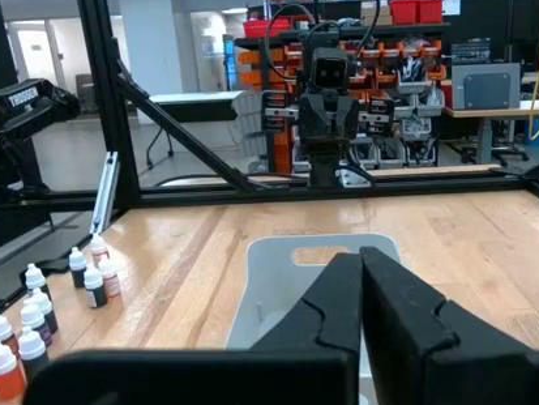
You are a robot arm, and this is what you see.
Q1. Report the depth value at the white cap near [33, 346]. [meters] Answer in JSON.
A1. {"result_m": 0.348}

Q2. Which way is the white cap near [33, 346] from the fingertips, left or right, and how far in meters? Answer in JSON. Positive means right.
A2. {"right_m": -0.245}

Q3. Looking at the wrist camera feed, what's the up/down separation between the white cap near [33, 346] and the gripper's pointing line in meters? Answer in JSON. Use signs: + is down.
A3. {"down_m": 0.186}

